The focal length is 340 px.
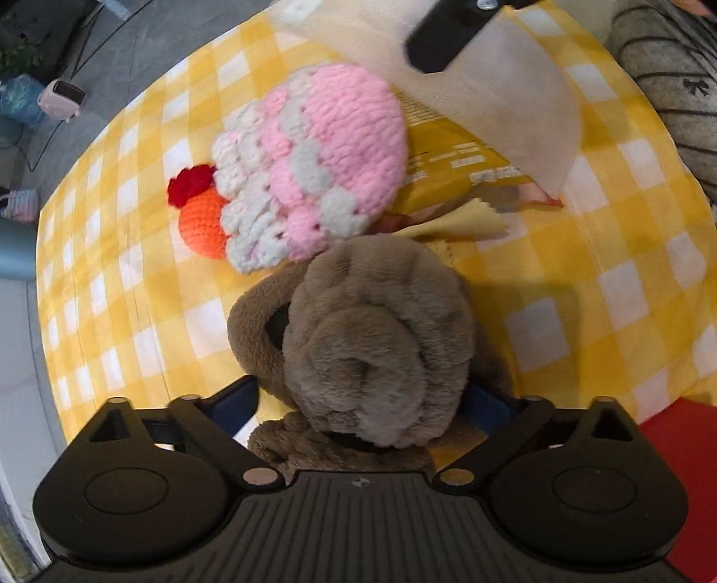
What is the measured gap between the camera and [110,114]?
795 mm
